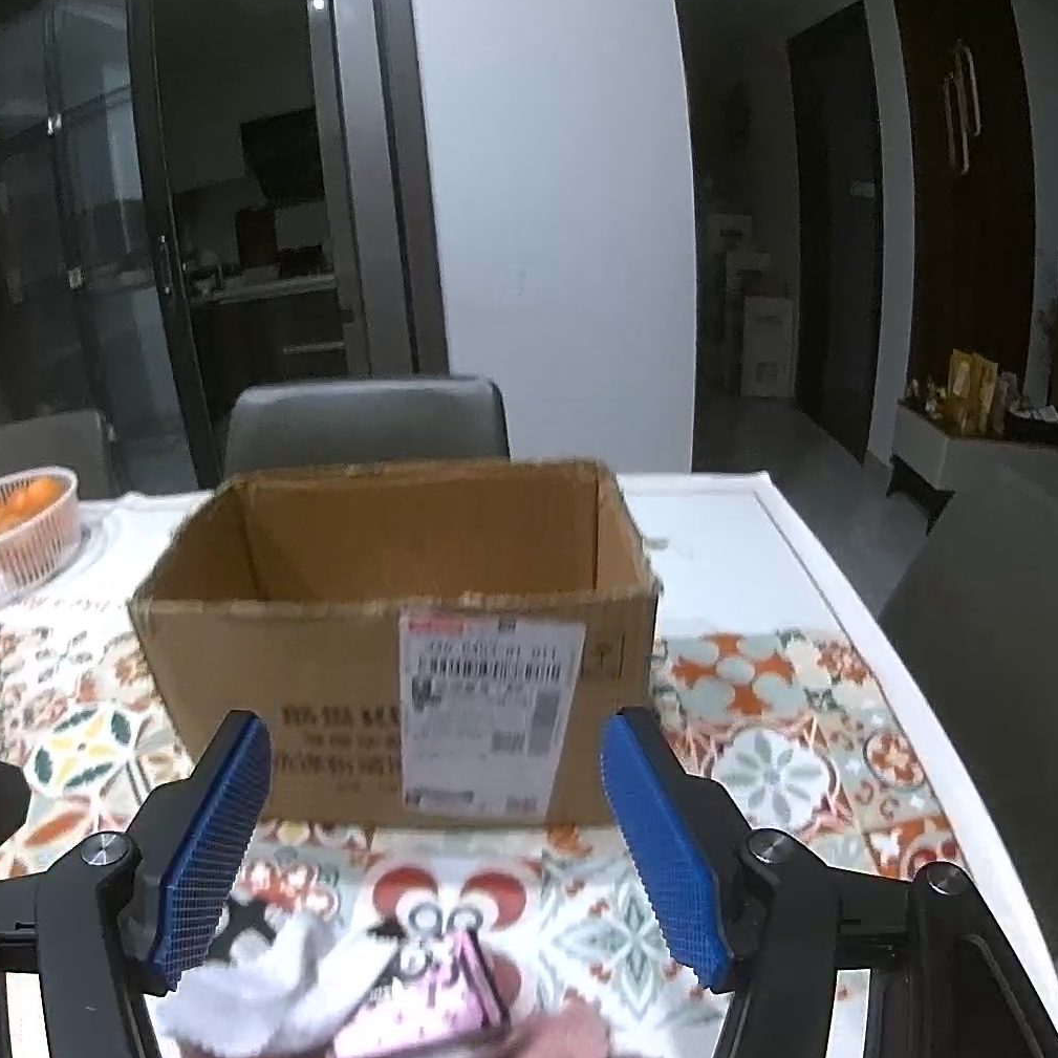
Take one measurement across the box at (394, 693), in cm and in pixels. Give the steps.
Real size ≈ 20.4 cm
Opposite edges: (394, 465), (394, 825)
Size in pixels = 825 - 465 = 360 px
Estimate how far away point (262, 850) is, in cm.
31.8
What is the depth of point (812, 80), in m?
2.140
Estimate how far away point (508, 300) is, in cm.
137.9
